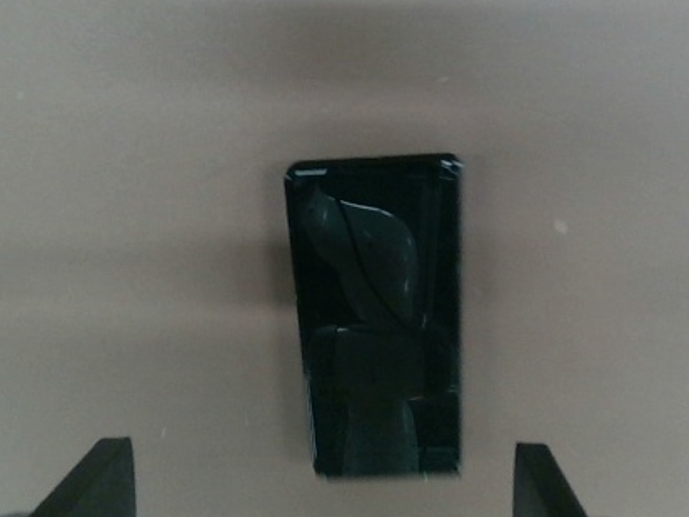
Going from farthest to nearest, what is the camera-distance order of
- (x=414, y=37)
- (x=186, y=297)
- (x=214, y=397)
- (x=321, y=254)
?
1. (x=214, y=397)
2. (x=186, y=297)
3. (x=321, y=254)
4. (x=414, y=37)

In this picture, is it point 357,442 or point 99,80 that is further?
point 357,442

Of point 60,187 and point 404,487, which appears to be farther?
point 404,487

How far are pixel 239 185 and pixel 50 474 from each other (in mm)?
182

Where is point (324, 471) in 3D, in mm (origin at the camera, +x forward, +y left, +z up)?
(313, 9, -101)

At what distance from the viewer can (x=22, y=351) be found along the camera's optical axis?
30.5cm

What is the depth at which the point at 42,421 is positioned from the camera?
12.60 inches

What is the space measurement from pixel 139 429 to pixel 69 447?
0.04 metres

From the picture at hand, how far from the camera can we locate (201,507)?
0.34 m

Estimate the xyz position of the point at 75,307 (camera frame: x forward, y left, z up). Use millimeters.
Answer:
(295, 120, -22)

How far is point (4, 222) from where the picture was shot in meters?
0.28

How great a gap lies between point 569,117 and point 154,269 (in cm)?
18.8

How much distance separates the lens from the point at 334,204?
10.19 inches

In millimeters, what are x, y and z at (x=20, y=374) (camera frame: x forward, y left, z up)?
(310, 151, -54)

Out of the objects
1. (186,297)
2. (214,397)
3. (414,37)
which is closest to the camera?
(414,37)

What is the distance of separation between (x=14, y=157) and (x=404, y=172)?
16.0 cm

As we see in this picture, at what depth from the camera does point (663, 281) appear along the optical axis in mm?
284

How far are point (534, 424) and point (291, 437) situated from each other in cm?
11.9

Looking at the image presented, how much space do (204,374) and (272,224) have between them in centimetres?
8.3

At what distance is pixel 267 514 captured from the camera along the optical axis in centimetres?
34.0

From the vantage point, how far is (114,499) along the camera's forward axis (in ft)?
0.47

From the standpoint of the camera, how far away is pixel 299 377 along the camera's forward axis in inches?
12.14

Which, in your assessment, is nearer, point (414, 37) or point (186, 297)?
point (414, 37)
